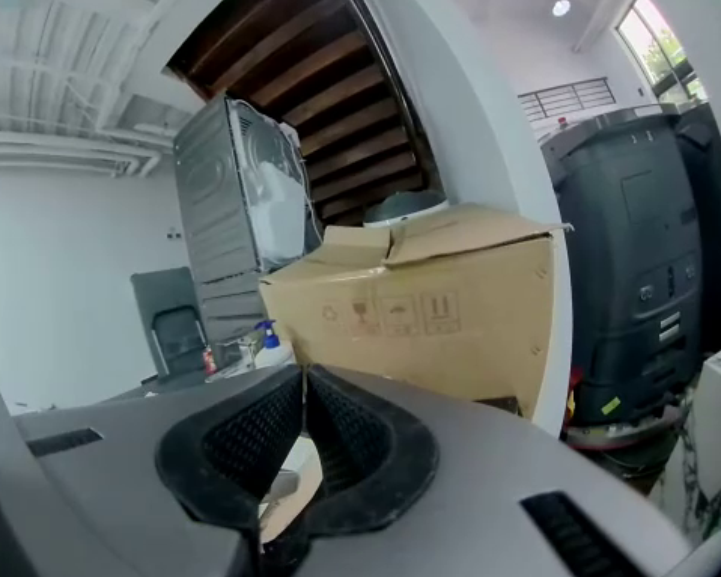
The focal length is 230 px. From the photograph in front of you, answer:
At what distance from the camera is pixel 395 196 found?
1.206 metres

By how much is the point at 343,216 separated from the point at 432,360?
7.323 ft

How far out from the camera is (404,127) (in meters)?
1.509

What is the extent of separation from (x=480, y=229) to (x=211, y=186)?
97.4 centimetres

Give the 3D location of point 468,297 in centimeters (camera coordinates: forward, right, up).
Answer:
(30.1, 14.4, -1.4)

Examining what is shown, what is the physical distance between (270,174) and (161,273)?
1763 mm

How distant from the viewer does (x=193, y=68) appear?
0.826 meters

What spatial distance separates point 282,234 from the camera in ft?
2.810

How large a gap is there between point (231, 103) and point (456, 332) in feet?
3.717

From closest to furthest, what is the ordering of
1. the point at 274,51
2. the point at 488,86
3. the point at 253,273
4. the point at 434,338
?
the point at 434,338, the point at 488,86, the point at 253,273, the point at 274,51

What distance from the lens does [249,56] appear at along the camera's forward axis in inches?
35.77

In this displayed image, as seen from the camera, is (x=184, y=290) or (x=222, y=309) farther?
(x=184, y=290)

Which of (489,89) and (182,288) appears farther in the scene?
(182,288)

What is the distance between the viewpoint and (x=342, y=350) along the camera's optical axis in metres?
0.412

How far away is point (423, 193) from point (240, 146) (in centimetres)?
95.3

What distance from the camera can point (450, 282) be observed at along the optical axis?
30.1 centimetres

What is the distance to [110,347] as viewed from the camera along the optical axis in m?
1.263

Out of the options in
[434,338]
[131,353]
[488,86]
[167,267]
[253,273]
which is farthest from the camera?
[167,267]

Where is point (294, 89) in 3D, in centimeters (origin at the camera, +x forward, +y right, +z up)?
(116.6, -40.9, 137.4)

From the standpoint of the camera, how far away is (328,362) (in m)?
0.437

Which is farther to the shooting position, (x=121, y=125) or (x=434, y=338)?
(x=121, y=125)

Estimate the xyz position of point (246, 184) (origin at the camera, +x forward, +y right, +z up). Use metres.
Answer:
(0.742, -0.436, 0.398)

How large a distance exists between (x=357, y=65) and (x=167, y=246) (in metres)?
2.451
